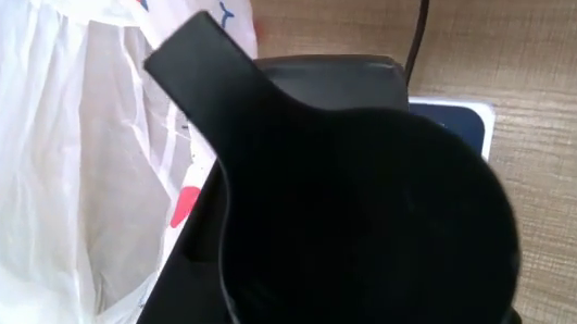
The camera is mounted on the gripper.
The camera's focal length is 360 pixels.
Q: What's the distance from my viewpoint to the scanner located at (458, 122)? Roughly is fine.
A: The scanner located at (458, 122) sits about 17cm away.
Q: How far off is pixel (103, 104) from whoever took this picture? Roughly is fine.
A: 32cm or so.
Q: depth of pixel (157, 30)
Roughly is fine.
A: Approximately 18cm.
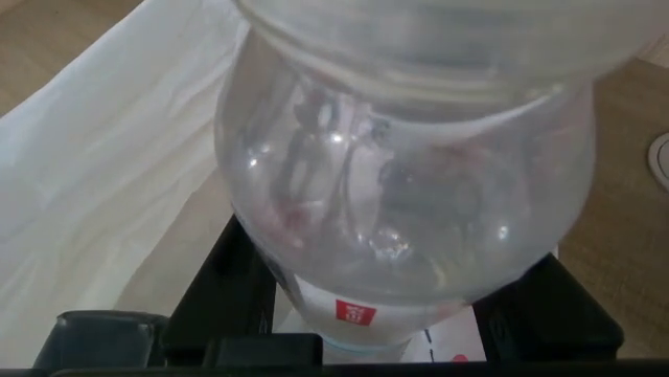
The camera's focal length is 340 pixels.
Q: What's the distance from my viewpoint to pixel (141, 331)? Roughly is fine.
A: Pixel (141, 331) sits about 9cm away.
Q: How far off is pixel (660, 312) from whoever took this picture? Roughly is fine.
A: 18cm or so.
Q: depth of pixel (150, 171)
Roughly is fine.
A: Approximately 16cm.
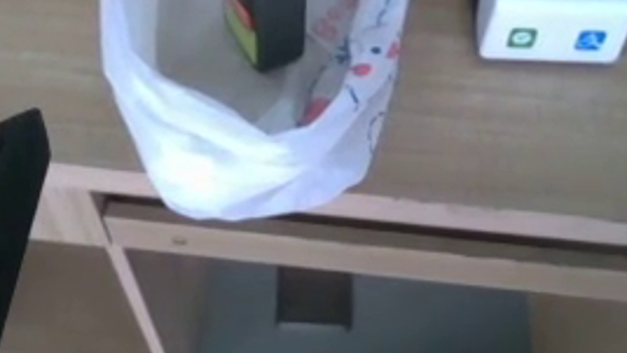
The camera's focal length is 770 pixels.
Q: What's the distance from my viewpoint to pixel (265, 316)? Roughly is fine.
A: Pixel (265, 316) sits about 119cm away.
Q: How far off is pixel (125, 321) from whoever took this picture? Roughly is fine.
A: 105cm or so.
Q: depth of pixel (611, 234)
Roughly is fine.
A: Approximately 49cm.
